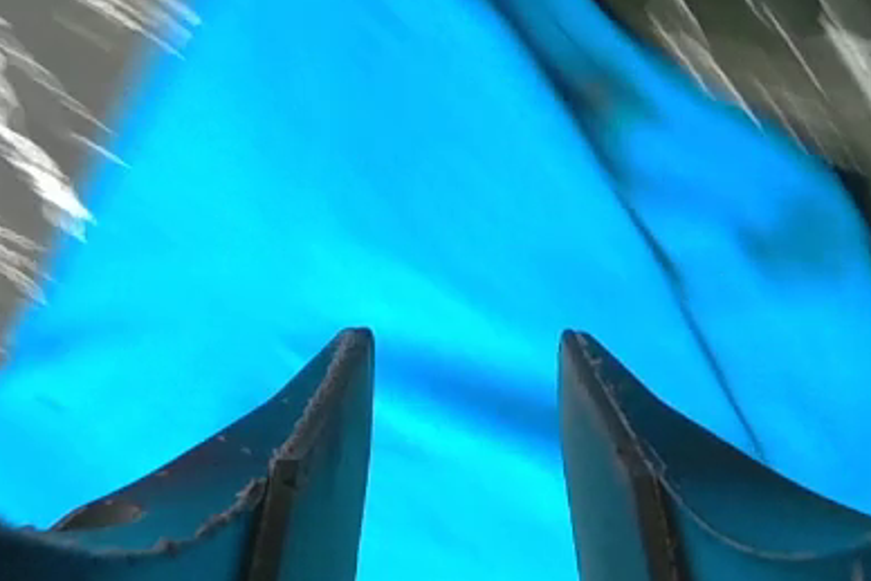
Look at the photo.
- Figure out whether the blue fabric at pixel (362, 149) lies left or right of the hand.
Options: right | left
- left
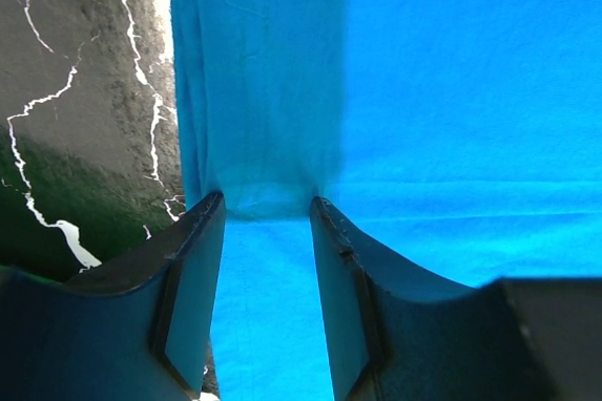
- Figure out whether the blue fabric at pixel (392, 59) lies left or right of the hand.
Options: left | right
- right
